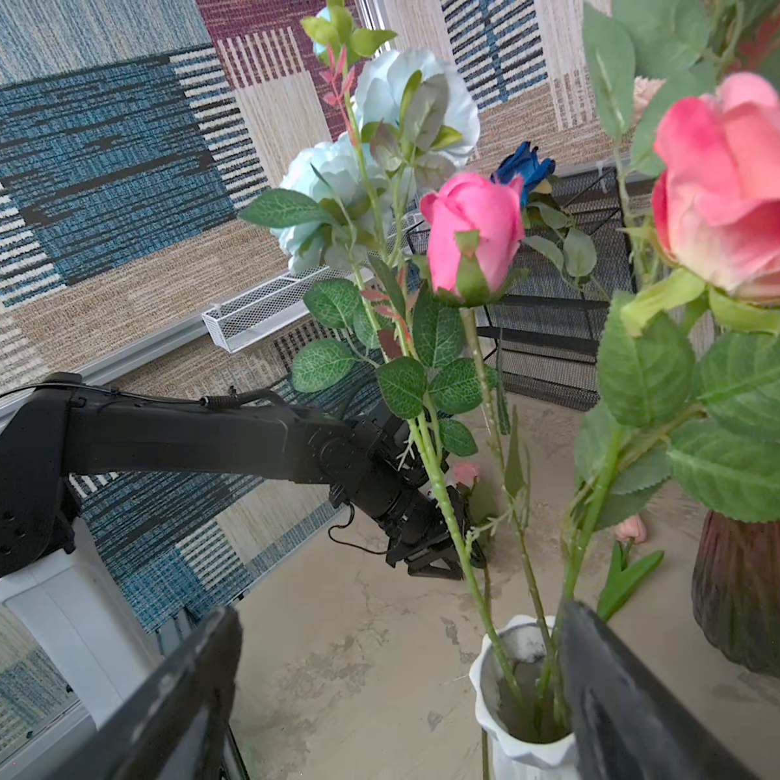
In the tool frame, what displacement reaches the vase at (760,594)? Right: 12.0in / down: 9.0in / forward: 7.9in.
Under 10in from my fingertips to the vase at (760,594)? Nope.
